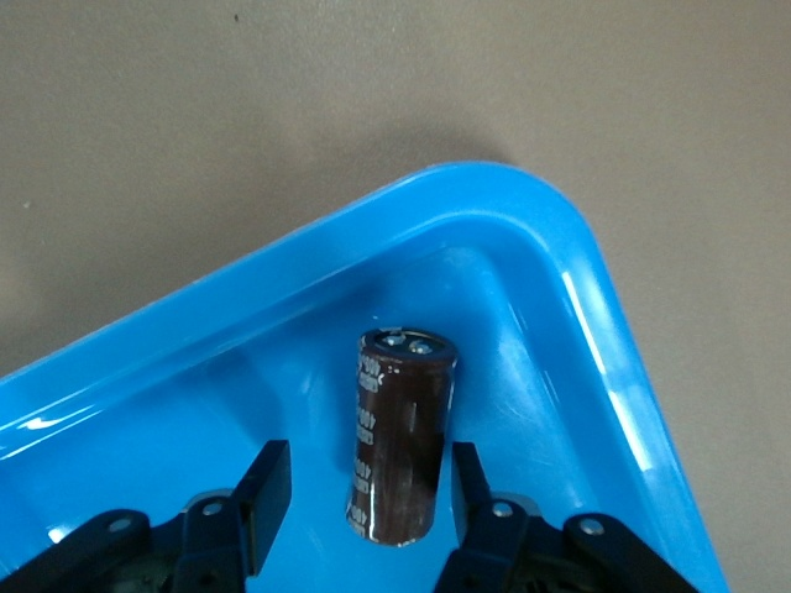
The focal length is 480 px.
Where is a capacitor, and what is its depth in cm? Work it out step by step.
Pixel: (401, 450)
Edge pixels: (393, 547), (409, 328)
Size in the image = √((409 - 393)² + (547 - 328)²) = 220 px
Actual size ≈ 6.6 cm
Depth = focal length × actual size / size in the image = 480 × 6.6 / 220 = 14.4 cm
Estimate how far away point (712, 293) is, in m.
0.15
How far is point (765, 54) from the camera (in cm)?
13.7
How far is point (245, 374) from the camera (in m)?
0.16
